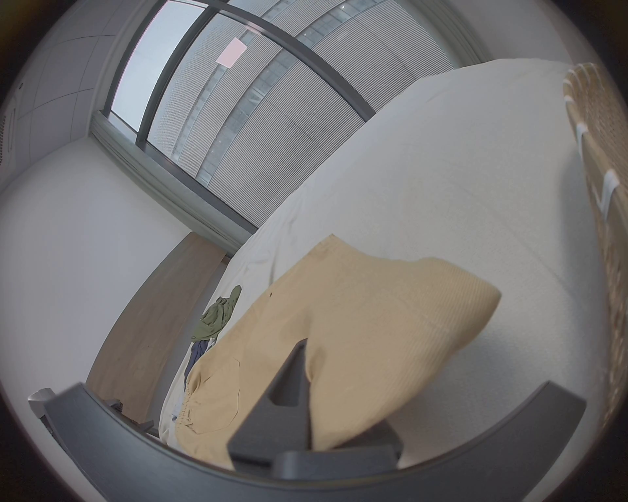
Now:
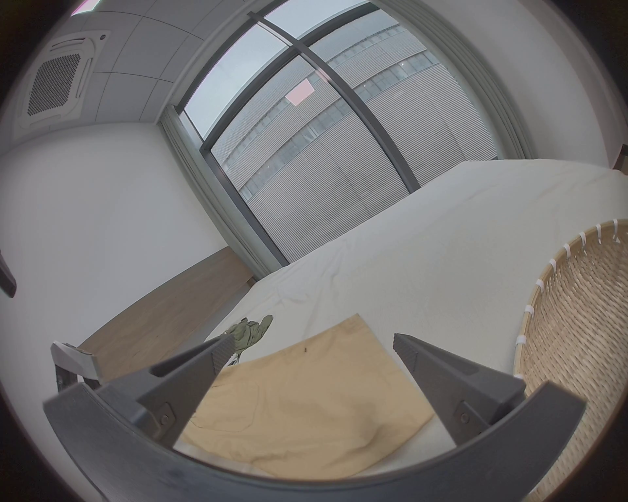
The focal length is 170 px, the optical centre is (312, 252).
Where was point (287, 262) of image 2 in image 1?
[256, 228]
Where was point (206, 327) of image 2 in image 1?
[193, 318]
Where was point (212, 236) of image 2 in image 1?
[173, 227]
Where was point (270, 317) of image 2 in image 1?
[238, 288]
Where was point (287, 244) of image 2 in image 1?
[254, 212]
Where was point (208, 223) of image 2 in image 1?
[164, 215]
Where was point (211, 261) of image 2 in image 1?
[178, 252]
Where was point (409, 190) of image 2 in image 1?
[366, 120]
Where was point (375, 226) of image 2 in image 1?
[333, 161]
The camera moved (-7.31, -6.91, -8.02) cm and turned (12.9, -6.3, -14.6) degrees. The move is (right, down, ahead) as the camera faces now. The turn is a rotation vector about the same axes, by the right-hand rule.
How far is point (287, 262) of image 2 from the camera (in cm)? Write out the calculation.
Same point in image 1: (256, 228)
Lens distortion: small
Corrected for the turn = (256, 228) rotated by (-12.9, 6.3, 14.6) degrees = (279, 256)
Parallax in x = 279 − 287 = -8 px, too small to triangulate
Depth by eye ≈ 181.8 cm
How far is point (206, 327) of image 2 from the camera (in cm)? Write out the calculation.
Same point in image 1: (193, 318)
Lens distortion: too large to triangulate
Depth by eye ≈ 102.6 cm
